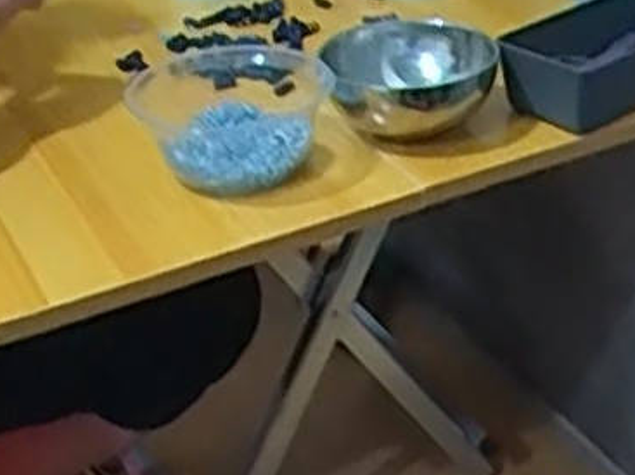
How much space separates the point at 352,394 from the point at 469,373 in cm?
26.8

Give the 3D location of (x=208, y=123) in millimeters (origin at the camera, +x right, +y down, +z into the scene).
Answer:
(-74, -78, 789)

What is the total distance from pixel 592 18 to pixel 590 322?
0.407 m

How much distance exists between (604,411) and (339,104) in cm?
57.6

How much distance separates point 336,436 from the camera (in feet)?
4.049

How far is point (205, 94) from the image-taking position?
2.894 ft

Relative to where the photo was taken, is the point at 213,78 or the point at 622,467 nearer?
the point at 213,78

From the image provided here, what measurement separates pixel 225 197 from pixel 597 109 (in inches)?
10.58

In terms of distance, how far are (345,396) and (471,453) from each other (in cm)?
15.4

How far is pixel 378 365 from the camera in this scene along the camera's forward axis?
3.448ft

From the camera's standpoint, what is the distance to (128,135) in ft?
2.751

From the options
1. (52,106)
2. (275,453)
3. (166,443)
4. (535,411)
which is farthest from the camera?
(535,411)

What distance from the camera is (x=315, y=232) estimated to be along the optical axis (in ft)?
2.380

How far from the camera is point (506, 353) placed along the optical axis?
1.387 metres

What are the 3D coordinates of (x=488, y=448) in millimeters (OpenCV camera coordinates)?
(179, 220, 1168)

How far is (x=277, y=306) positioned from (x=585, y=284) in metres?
0.345

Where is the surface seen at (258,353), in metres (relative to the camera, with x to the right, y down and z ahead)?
(-0.057, 0.114, 1.112)

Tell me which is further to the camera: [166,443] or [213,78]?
[166,443]

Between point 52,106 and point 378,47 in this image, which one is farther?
point 52,106

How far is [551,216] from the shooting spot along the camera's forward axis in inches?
48.23

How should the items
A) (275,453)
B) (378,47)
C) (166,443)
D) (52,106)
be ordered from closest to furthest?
(378,47), (52,106), (275,453), (166,443)

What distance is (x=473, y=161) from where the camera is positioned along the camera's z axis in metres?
0.770

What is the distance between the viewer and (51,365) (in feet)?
2.553
